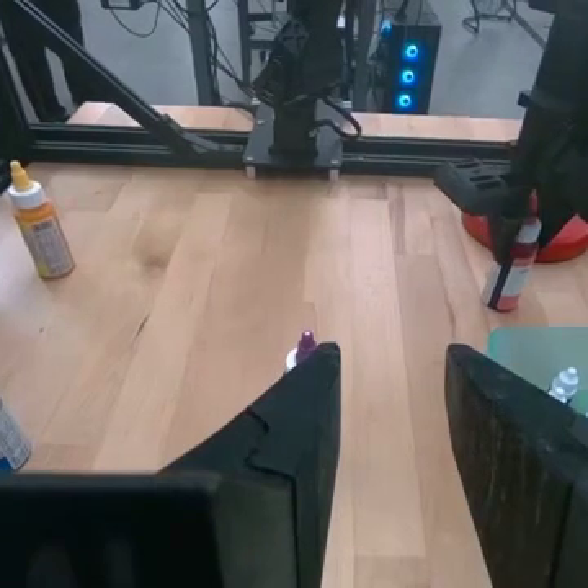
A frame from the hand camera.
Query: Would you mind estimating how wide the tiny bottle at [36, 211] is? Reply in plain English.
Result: Around 3.4 cm, I'd say.
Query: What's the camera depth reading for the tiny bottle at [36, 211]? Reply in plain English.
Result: 48.3 cm or so.
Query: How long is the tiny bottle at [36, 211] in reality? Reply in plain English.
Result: Estimated 11.8 cm.
